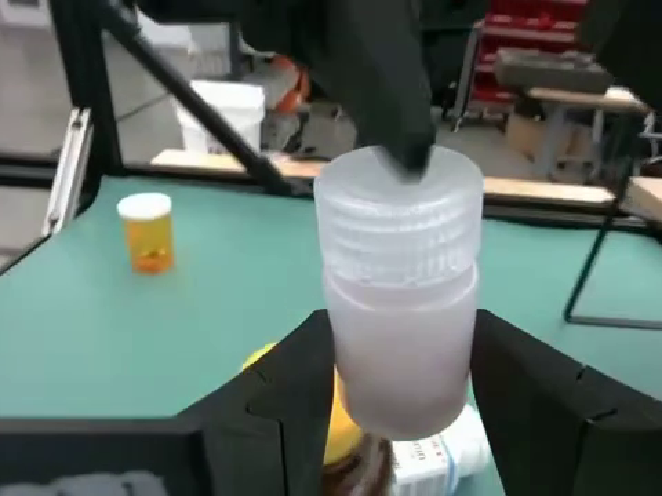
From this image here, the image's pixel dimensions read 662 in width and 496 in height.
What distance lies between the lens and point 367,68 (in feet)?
0.259

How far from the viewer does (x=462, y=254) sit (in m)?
0.081

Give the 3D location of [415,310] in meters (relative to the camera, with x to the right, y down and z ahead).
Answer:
(0.016, 0.012, 0.083)

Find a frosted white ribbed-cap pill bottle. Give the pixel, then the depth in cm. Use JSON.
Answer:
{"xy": [397, 298], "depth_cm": 8.2}

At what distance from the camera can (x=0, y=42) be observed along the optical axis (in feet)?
14.381

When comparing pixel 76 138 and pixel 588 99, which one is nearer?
pixel 76 138

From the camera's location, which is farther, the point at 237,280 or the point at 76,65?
the point at 76,65

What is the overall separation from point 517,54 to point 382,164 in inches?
97.70

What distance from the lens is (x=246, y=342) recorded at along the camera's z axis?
0.361 m

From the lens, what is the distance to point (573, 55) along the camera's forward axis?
2.163 metres

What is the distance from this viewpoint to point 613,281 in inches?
18.43

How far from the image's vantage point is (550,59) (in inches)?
82.57

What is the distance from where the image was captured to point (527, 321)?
403 mm

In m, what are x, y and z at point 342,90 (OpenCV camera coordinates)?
(0.003, -0.034, 0.095)

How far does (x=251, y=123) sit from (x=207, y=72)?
1.678 ft

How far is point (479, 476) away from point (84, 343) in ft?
0.984

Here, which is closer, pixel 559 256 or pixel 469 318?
pixel 469 318

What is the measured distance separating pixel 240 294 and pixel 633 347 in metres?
0.357
